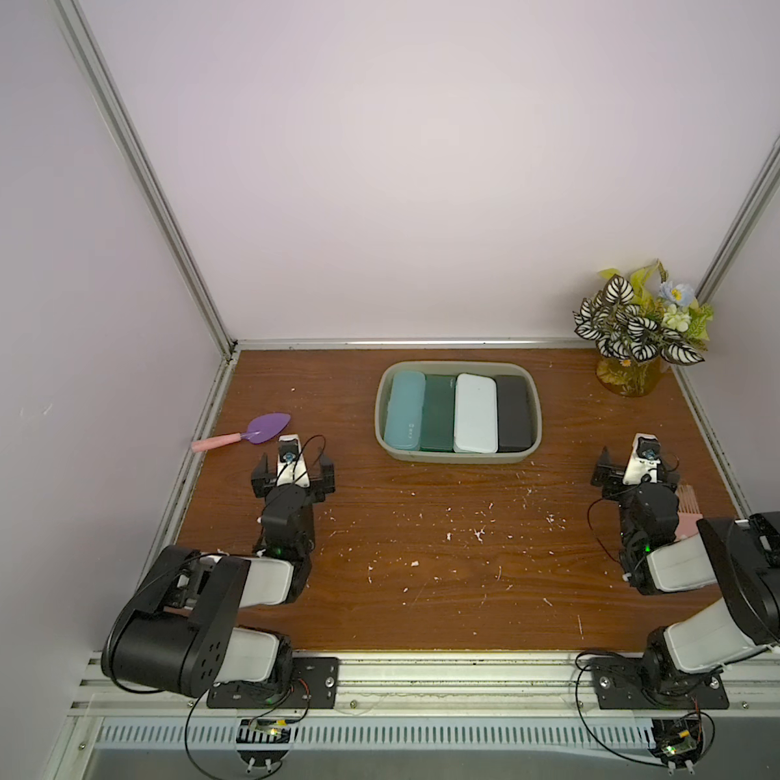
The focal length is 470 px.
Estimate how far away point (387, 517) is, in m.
0.94
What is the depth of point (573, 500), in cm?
95.5
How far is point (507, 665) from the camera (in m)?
0.78
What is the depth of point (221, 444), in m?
1.04
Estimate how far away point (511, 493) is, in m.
0.96
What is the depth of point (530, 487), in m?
0.97
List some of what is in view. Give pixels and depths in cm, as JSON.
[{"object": "artificial plant in amber vase", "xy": [638, 322], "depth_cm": 88.8}, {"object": "purple and pink toy shovel", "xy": [265, 426], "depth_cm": 107.8}]
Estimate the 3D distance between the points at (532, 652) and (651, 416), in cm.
59.8
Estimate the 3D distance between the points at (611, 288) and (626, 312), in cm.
6.1
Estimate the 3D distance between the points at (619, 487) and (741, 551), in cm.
34.1
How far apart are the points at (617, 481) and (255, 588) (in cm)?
60.8
